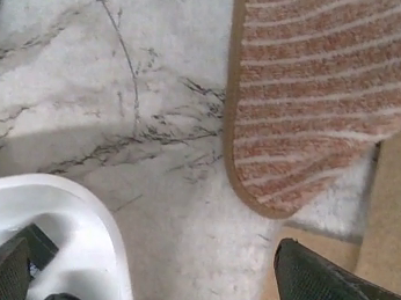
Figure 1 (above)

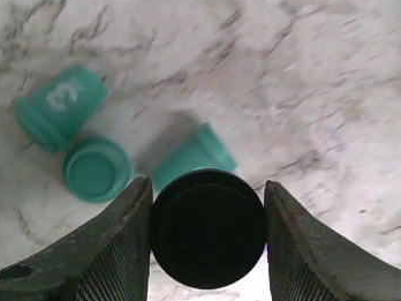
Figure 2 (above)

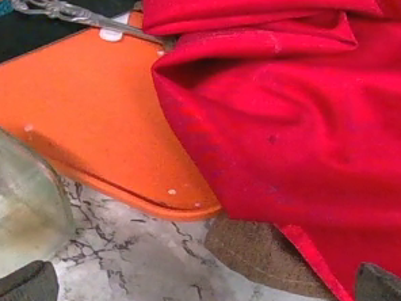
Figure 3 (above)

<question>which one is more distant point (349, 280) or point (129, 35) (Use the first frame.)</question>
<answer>Point (129, 35).</answer>
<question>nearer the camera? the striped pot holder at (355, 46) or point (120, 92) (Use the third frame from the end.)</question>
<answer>The striped pot holder at (355, 46).</answer>
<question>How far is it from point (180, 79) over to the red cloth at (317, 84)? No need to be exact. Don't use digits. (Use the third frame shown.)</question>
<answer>Six centimetres.</answer>
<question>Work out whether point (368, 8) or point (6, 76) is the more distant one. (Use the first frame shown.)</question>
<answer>Point (6, 76).</answer>
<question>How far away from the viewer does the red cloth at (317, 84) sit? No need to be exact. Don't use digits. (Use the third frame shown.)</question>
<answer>Twenty-four centimetres.</answer>
